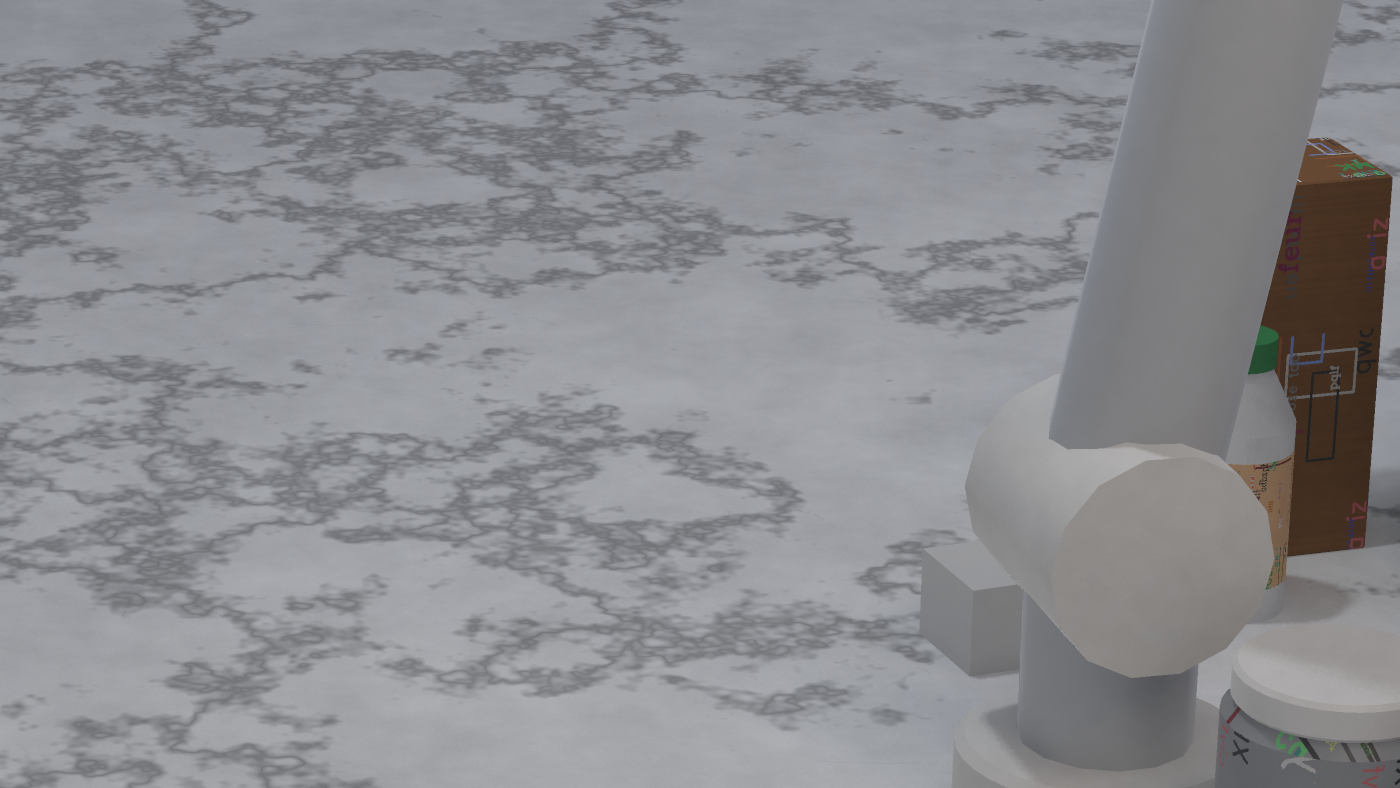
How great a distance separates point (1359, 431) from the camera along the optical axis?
2.046 m

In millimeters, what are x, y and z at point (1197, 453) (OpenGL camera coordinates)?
(187, -22, -1705)

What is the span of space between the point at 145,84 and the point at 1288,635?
121.5 cm

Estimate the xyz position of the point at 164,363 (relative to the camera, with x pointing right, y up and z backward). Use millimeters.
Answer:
(-268, 15, -2270)

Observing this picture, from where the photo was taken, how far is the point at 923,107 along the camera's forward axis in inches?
107.34

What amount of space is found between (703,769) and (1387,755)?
312mm

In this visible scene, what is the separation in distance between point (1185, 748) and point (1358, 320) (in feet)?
1.077

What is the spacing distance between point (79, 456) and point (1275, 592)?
0.571m

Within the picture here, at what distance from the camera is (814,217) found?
2518 millimetres

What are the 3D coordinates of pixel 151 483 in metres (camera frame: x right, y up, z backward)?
(-0.256, -0.042, -2.113)

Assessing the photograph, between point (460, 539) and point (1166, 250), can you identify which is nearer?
point (1166, 250)

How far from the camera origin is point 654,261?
8.001 ft

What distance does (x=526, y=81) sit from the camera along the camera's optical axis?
276.2 cm

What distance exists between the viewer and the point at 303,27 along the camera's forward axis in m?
2.867

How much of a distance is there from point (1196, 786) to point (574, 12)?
126.8cm

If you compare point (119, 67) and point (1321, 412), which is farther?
point (119, 67)

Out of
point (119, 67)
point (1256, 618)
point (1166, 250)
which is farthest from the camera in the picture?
point (119, 67)

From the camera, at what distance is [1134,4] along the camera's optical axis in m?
2.962

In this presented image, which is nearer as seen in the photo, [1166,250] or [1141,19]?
[1166,250]

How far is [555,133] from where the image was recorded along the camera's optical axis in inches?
104.70

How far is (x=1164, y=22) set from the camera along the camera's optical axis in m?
1.680

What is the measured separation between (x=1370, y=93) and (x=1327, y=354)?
30.61 inches

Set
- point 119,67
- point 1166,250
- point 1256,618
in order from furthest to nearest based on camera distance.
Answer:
point 119,67 > point 1256,618 > point 1166,250
